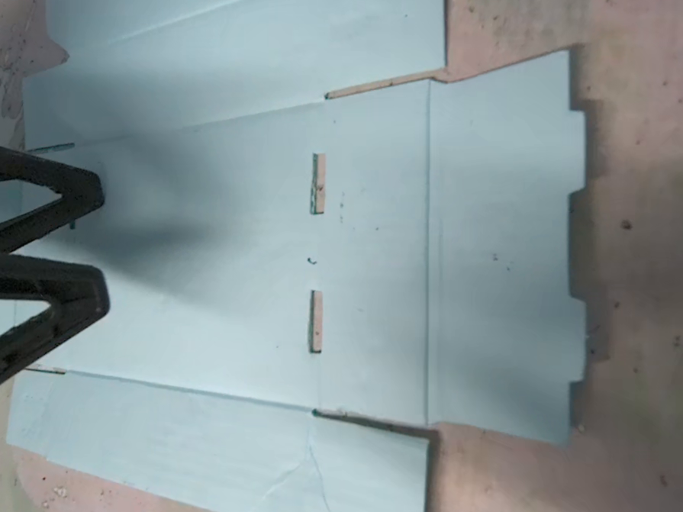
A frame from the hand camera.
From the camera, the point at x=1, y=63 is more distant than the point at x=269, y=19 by 11 cm.
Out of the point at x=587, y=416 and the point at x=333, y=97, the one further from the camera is the point at x=333, y=97.
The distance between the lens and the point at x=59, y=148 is 27 cm.
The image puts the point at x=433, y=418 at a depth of 16 cm.
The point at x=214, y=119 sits 21 cm from the camera.
